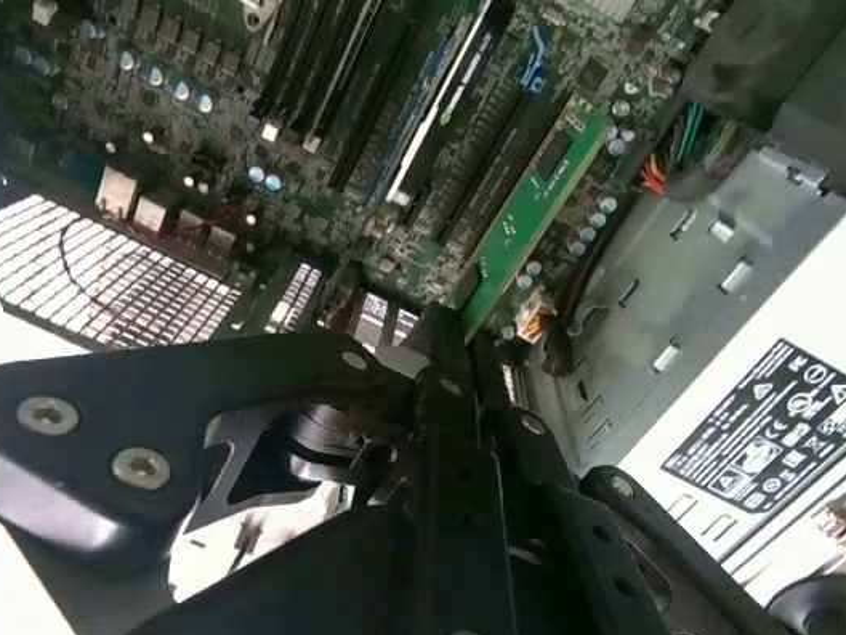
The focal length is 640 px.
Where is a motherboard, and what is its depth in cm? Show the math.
Position in the image: (475, 188)
Edge pixels: (20, 170), (640, 170)
Size in the image = 640 − 20 = 620 px
Real size ≈ 31.0 cm
Depth = focal length × real size / size in the image = 640 × 31.0 / 620 = 32.0 cm
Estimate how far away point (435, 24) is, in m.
0.30
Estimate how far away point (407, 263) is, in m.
0.36
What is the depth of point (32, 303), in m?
0.25
